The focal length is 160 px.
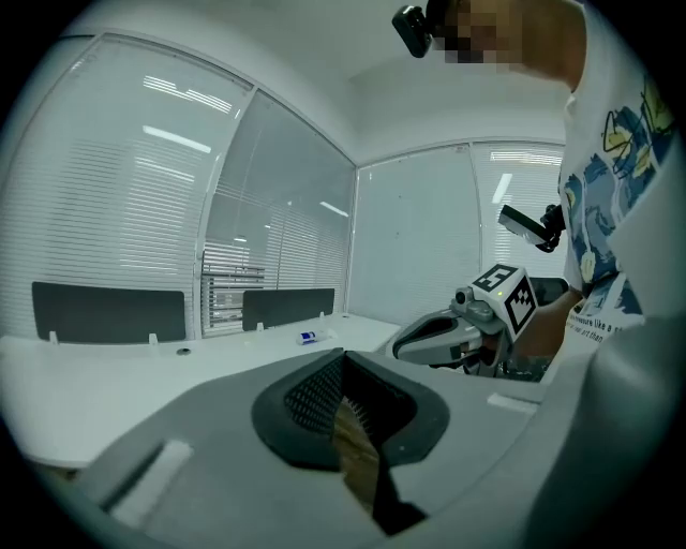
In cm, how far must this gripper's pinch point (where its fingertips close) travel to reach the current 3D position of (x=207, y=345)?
86.2

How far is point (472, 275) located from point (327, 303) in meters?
1.17

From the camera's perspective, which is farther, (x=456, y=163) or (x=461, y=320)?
(x=456, y=163)

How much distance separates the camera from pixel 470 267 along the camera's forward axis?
1025 millimetres

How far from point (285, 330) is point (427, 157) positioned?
1848 mm

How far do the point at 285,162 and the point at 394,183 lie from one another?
3.258 ft

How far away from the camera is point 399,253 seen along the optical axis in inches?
53.23

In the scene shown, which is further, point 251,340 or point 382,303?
point 382,303

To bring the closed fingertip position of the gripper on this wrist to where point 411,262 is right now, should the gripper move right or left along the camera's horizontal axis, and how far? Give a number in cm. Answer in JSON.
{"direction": "right", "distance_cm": 56.2}

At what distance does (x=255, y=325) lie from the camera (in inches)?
33.75

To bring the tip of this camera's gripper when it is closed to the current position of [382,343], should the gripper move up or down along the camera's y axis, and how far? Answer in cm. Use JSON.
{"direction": "down", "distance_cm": 38.1}

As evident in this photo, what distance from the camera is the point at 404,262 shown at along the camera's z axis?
51.93 inches

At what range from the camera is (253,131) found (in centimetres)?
75.3

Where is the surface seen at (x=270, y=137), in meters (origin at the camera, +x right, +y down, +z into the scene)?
(-0.488, -0.914, 0.857)

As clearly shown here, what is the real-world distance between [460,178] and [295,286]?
62.42 inches

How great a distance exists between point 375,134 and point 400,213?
3.603 ft

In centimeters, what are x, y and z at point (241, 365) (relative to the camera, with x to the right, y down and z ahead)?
(-40.9, 37.7, 54.2)

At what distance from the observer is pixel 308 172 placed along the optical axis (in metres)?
1.15

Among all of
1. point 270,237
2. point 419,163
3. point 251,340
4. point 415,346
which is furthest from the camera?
point 419,163

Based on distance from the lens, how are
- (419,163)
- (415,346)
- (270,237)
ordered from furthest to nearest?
(419,163) → (270,237) → (415,346)

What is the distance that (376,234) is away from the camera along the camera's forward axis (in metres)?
1.48

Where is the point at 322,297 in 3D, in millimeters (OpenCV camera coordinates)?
(-169, 207, 1307)

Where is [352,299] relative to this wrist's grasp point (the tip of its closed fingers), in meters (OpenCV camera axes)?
(0.086, 0.220, 1.489)

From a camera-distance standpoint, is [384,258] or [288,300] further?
[384,258]

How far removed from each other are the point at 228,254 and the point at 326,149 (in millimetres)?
1252

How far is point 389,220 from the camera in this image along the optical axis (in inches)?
55.66

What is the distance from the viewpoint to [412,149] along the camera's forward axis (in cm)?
125.8
